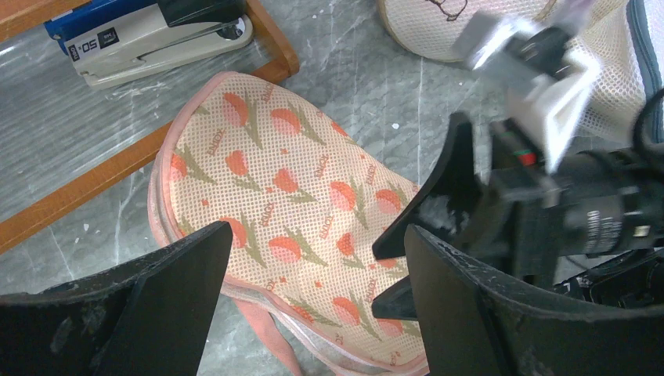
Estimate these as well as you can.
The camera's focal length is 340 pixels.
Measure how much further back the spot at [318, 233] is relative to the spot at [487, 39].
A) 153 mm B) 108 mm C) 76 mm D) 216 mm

A

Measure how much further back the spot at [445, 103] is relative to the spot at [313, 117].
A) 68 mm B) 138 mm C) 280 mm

A

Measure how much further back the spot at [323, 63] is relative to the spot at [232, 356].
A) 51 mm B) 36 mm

A

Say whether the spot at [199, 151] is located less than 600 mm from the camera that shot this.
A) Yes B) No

A

